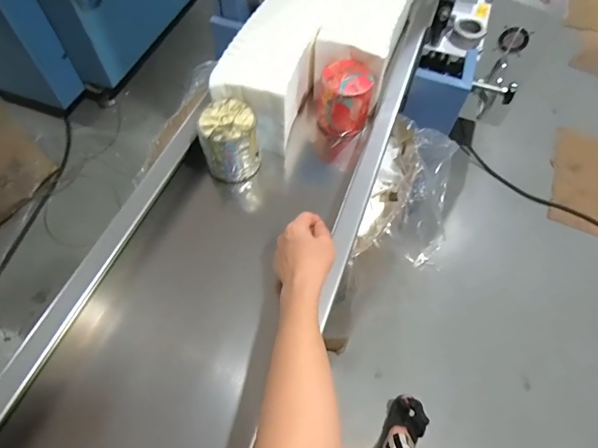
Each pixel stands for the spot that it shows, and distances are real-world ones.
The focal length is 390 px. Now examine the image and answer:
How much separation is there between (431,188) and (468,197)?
0.812 metres

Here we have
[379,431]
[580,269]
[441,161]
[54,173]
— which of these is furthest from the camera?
[54,173]

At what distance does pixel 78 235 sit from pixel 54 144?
1.486 ft

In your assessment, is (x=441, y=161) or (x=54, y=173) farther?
(x=54, y=173)

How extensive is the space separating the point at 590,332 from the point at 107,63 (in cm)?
210.8

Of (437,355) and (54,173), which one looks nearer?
(437,355)

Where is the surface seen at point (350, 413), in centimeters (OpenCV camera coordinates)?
(16.5, 61.2, 126.4)

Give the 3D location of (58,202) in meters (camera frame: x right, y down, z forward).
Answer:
(-0.969, -0.088, 1.583)

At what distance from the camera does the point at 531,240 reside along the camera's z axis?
153.4cm

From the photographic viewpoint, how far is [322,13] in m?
0.644

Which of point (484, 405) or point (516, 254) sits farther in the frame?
point (516, 254)

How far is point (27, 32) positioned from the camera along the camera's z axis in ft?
4.858

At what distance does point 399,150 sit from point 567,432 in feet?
3.470

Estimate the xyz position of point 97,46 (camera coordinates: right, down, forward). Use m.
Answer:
(-0.815, -0.719, 1.587)

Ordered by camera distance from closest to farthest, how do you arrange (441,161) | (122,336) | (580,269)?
(122,336) → (441,161) → (580,269)

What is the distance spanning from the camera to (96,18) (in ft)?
4.957

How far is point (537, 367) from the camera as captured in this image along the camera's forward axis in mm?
1323

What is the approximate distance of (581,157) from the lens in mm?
1721

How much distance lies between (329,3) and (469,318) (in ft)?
3.838

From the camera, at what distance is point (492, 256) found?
1.486 meters

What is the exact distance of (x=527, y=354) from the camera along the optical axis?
4.408 ft

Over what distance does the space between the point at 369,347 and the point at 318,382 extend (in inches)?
39.57

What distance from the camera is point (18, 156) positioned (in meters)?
1.422
